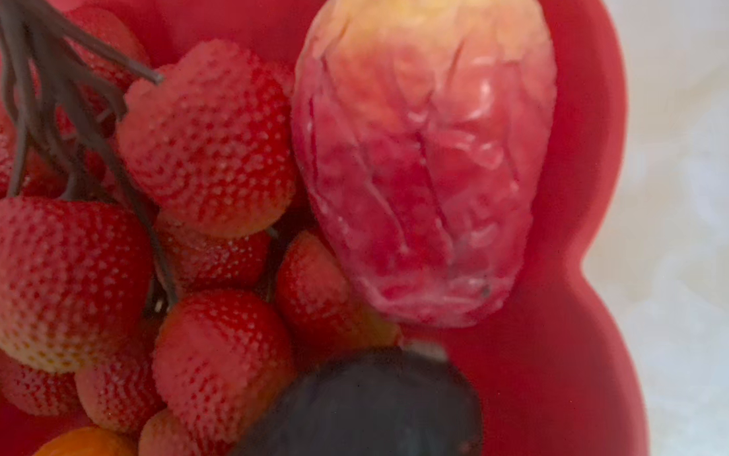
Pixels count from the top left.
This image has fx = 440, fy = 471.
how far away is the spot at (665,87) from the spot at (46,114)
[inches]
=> approx. 6.3 in
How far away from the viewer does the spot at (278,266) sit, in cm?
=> approx. 12.1 cm
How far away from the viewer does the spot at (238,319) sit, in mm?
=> approx. 105 mm
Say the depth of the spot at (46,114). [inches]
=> approx. 3.4 in
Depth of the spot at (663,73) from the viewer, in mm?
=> approx. 140 mm
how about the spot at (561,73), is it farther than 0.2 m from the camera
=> no
